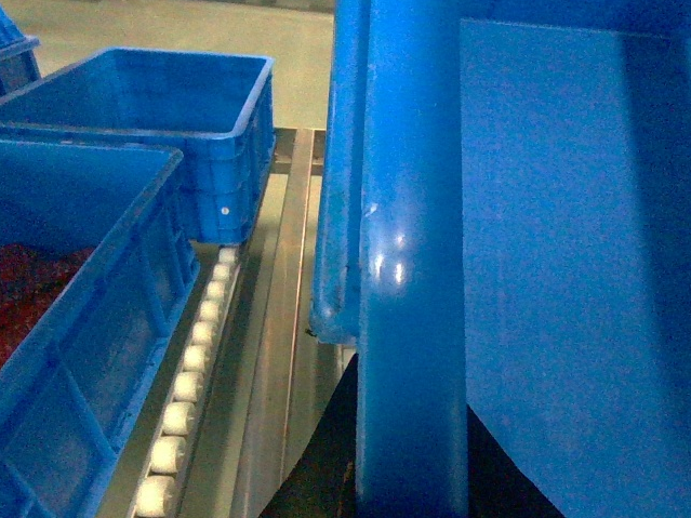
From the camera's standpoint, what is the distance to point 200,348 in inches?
19.10

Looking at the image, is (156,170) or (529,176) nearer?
(529,176)

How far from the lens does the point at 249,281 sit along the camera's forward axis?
593 mm

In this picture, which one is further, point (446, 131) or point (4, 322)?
point (4, 322)

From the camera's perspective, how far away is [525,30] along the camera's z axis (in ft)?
0.876

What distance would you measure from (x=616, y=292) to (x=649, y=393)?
53 millimetres

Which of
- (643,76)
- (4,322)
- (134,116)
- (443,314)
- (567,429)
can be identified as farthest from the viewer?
(134,116)

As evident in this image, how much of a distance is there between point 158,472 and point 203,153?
34.9cm

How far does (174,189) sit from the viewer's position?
481 millimetres

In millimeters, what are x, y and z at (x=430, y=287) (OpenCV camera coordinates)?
(13, 4, 65)

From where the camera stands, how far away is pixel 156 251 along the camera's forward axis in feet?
1.468

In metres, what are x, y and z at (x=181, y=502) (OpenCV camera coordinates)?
(-0.139, 0.207, 0.370)

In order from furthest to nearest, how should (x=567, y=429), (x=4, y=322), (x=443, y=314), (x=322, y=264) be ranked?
(x=4, y=322), (x=567, y=429), (x=322, y=264), (x=443, y=314)

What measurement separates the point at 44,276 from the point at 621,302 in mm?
579

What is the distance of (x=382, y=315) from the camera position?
0.210ft

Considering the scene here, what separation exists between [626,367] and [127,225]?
0.377 metres

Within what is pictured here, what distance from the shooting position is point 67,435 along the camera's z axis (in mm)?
306

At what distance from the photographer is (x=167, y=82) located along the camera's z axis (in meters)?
0.855

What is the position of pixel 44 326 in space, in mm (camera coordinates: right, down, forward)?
(-194, 43, 285)

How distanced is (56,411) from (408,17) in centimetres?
33.0

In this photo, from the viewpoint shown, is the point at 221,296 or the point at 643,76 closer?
the point at 643,76

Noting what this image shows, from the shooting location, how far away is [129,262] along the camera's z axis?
0.392 metres

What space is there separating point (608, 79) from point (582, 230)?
101 millimetres
